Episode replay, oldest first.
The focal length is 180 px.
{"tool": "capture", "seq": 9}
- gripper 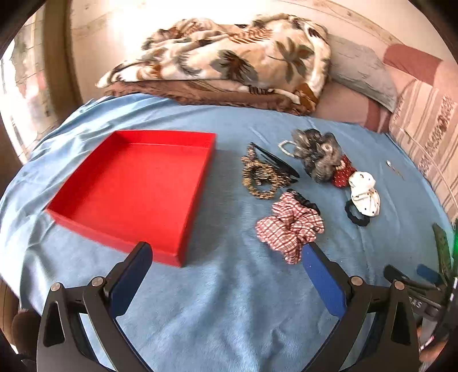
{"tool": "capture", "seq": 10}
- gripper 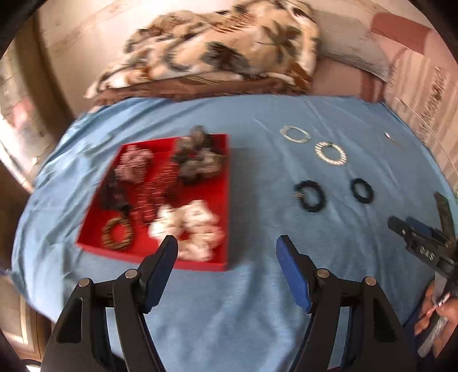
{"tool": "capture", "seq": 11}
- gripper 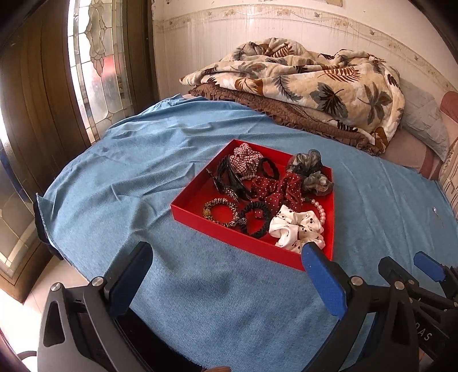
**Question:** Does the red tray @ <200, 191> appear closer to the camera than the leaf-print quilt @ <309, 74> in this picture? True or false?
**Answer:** true

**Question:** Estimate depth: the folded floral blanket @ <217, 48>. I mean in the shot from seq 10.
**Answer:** 38.2 cm

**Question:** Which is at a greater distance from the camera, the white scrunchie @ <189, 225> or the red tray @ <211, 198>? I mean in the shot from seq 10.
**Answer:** the red tray

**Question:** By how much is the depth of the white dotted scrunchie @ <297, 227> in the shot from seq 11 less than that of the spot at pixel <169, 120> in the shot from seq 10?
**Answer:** 22.8 cm

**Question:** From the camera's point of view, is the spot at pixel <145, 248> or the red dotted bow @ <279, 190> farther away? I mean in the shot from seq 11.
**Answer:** the red dotted bow @ <279, 190>

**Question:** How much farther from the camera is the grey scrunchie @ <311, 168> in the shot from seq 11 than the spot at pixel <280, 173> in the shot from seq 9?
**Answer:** 5.8 cm

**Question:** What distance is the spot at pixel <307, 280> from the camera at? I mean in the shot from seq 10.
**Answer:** 6.7 cm

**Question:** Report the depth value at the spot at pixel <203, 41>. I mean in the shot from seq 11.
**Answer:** 75.9 cm

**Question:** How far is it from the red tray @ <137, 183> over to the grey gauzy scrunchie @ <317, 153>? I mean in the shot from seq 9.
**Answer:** 29.5 cm

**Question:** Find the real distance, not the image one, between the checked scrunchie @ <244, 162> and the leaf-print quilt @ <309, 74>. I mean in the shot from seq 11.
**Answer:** 47.0 cm

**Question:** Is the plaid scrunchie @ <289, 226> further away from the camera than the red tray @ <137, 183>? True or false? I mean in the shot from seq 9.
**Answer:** false

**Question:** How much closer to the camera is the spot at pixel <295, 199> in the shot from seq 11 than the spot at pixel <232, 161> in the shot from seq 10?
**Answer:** 5.8 cm

